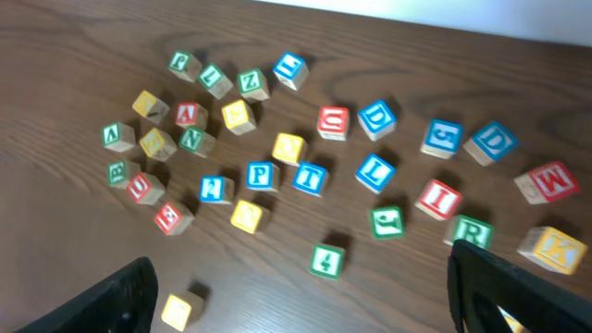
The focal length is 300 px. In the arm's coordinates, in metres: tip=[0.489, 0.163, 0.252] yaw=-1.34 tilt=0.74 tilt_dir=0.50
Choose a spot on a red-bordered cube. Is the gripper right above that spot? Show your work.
Red-bordered cube: pixel (548, 184)
Spot straight below the gripper: (347, 257)
Gap right in the image ~ 0.187 m
Gap up in the image ~ 0.067 m
Image right, in the arm's axes = (cos(yaw), sin(yaw)) = (cos(-1.34), sin(-1.34)) = (0.229, -0.973)
Image up, in the arm's axes = (-sin(yaw), cos(yaw)) = (0.973, 0.229)
Move = gap right * image right + gap up * image up = 0.187 * (0.229, -0.973) + 0.067 * (0.973, 0.229) = (0.108, -0.167) m
Goal = tip + move = (0.489, 0.163) + (0.108, -0.167) = (0.597, -0.004) m
Length of the move = sqrt(0.108**2 + (-0.167)**2) = 0.199 m
Lined up (within 0.02 m)? 0.199 >= 0.02, so no
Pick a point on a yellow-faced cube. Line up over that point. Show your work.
Yellow-faced cube: pixel (289, 153)
Spot straight below the gripper: (347, 257)
Gap right in the image ~ -0.060 m
Gap up in the image ~ 0.116 m
Image right, in the arm's axes = (cos(yaw), sin(yaw)) = (cos(-1.34), sin(-1.34)) = (0.229, -0.973)
Image up, in the arm's axes = (-sin(yaw), cos(yaw)) = (0.973, 0.229)
Move = gap right * image right + gap up * image up = -0.060 * (0.229, -0.973) + 0.116 * (0.973, 0.229) = (0.099, 0.085) m
Goal = tip + move = (0.489, 0.163) + (0.099, 0.085) = (0.588, 0.248) m
Length of the move = sqrt(0.099**2 + 0.085**2) = 0.130 m
Lined up to begin with (within 0.02 m)? 0.130 >= 0.02, so no
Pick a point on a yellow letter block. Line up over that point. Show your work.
Yellow letter block: pixel (549, 248)
Spot straight below the gripper: (347, 257)
Gap right in the image ~ 0.179 m
Gap up in the image ~ 0.010 m
Image right, in the arm's axes = (cos(yaw), sin(yaw)) = (cos(-1.34), sin(-1.34)) = (0.229, -0.973)
Image up, in the arm's axes = (-sin(yaw), cos(yaw)) = (0.973, 0.229)
Move = gap right * image right + gap up * image up = 0.179 * (0.229, -0.973) + 0.010 * (0.973, 0.229) = (0.051, -0.172) m
Goal = tip + move = (0.489, 0.163) + (0.051, -0.172) = (0.540, -0.009) m
Length of the move = sqrt(0.051**2 + (-0.172)**2) = 0.179 m
Lined up to begin with (within 0.02 m)? 0.179 >= 0.02, so no
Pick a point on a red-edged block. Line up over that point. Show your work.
Red-edged block: pixel (438, 202)
Spot straight below the gripper: (347, 257)
Gap right in the image ~ 0.093 m
Gap up in the image ~ 0.054 m
Image right, in the arm's axes = (cos(yaw), sin(yaw)) = (cos(-1.34), sin(-1.34)) = (0.229, -0.973)
Image up, in the arm's axes = (-sin(yaw), cos(yaw)) = (0.973, 0.229)
Move = gap right * image right + gap up * image up = 0.093 * (0.229, -0.973) + 0.054 * (0.973, 0.229) = (0.074, -0.078) m
Goal = tip + move = (0.489, 0.163) + (0.074, -0.078) = (0.563, 0.085) m
Length of the move = sqrt(0.074**2 + (-0.078)**2) = 0.108 m
Lined up to begin with (within 0.02 m)? 0.108 >= 0.02, so no
